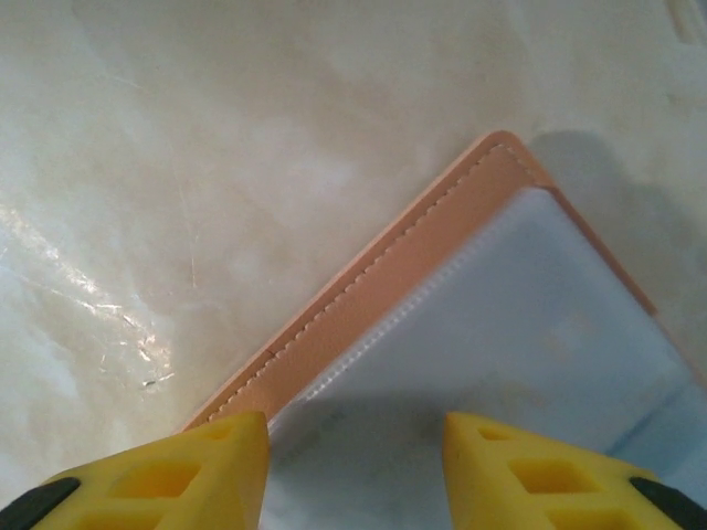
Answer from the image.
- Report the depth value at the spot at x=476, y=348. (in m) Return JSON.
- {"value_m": 0.094}
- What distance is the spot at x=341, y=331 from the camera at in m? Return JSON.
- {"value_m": 0.094}
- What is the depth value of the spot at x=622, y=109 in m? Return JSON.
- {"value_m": 0.101}
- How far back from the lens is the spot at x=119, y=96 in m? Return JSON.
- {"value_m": 0.085}
